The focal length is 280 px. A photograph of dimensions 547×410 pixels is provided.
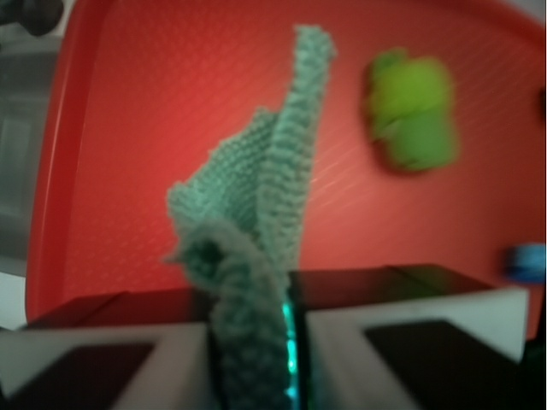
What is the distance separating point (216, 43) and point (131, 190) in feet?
0.377

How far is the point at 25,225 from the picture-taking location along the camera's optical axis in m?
0.216

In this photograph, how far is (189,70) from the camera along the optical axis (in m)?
0.188

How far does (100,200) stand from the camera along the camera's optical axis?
0.609ft

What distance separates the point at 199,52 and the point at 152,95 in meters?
0.043

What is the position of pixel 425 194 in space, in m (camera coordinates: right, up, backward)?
(0.107, 0.010, -0.178)

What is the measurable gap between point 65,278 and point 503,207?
29.6 cm

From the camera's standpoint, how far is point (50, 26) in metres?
0.200

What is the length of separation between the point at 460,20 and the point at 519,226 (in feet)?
0.483

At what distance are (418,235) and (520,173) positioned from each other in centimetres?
8.6

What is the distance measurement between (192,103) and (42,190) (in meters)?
0.108

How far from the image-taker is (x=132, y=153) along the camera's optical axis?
18.7cm

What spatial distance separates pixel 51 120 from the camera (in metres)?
0.169

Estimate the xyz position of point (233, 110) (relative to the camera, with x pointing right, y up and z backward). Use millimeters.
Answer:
(-17, 65, -184)

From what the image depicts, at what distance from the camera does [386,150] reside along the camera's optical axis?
7.04 inches

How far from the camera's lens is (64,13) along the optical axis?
0.657ft

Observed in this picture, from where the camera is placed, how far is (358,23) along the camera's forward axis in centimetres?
18.2

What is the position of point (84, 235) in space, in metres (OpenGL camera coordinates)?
(-0.117, -0.018, -0.184)
